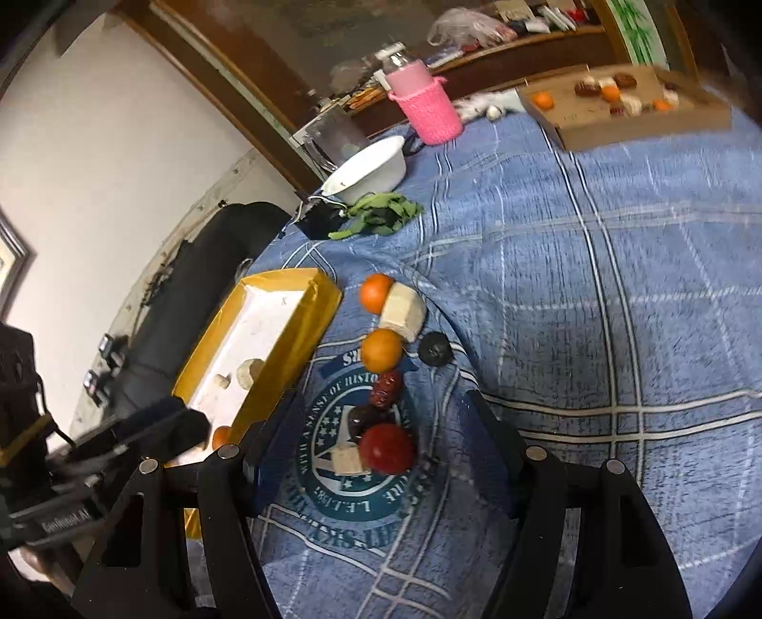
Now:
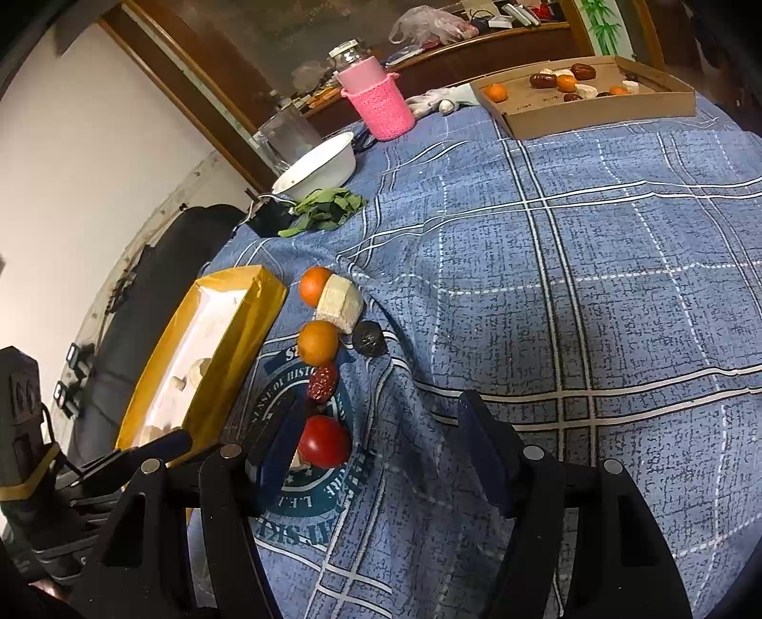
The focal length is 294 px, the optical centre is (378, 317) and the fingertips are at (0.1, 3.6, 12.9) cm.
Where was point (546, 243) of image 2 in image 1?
[602, 261]
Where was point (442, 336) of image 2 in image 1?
[509, 350]
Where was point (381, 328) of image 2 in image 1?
[448, 340]
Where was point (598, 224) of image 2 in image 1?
[649, 245]
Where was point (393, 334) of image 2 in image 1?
[460, 347]
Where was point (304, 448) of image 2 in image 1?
[369, 454]
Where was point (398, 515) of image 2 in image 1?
[464, 521]
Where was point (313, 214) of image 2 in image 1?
[368, 218]
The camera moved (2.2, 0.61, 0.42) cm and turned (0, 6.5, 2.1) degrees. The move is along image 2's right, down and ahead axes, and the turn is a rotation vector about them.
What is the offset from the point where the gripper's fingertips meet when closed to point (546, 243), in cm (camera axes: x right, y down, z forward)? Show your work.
Same point in image 1: (602, 261)
Lens distortion: too large to triangulate
Depth by eye ≈ 16.7 cm
Right of the camera ≈ 11.2 cm
Down from the camera ≈ -5.0 cm
Offset = (right, down, depth) − fingertips = (11.2, -5.0, 16.7) − (0.1, 3.6, 12.9) = (11.1, -8.6, 3.8) cm
If I closed now, would that point be between the fingertips? no
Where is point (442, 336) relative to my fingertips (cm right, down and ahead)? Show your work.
Same point in image 1: (509, 350)
Lens distortion: too large to triangulate
Depth by eye ≈ 15.7 cm
Right of the camera = (x − centre x) × depth ÷ focal length = (442 − 378) × 15.7 ÷ 294 = 3.4 cm
Down from the camera = (y − centre y) × depth ÷ focal length = (336 − 317) × 15.7 ÷ 294 = 1.0 cm
Offset = (right, down, depth) − fingertips = (3.4, 1.0, 15.7) − (0.1, 3.6, 12.9) = (3.3, -2.6, 2.8) cm
If I closed now, would that point be between the fingertips? no
